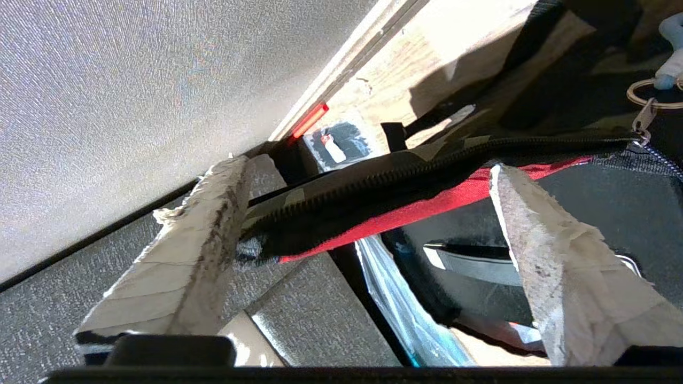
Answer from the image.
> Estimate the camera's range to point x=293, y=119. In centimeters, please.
66.1 centimeters
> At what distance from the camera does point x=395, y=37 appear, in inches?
17.7 inches
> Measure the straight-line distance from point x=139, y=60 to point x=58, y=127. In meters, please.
0.072 meters
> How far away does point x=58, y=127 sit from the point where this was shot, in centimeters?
21.8 centimeters
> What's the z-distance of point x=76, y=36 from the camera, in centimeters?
15.7 centimeters
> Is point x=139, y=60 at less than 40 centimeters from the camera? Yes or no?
yes
